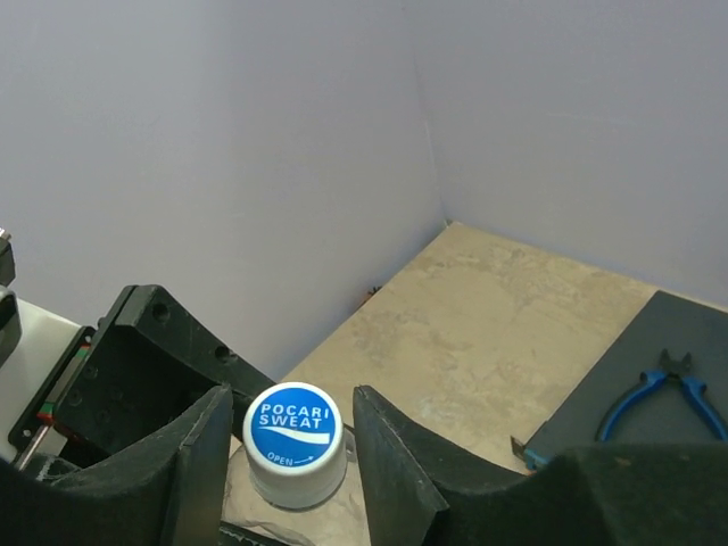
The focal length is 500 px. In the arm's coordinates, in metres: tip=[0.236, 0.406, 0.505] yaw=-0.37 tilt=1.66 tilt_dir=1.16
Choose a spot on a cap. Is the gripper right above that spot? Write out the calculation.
Cap: pixel (292, 418)
Spot straight below the gripper: (296, 407)
Gap right in the picture ≈ -0.001 m
Gap up in the picture ≈ -0.003 m
Picture right, in the arm's axes = (cos(yaw), sin(yaw)) = (cos(-0.37), sin(-0.37)) = (0.932, -0.362)
Picture up, in the arm's axes = (-sin(yaw), cos(yaw)) = (0.362, 0.932)
Move = gap right × picture right + gap up × picture up = -0.001 × (0.932, -0.362) + (-0.003) × (0.362, 0.932) = (-0.002, -0.002) m
Goal = tip + move = (0.236, 0.406) + (-0.002, -0.002) = (0.234, 0.404) m
Distance to move = √((-0.002)² + (-0.002)²) = 0.003 m
Lined up (within 0.02 m)? 0.003 < 0.02, so yes
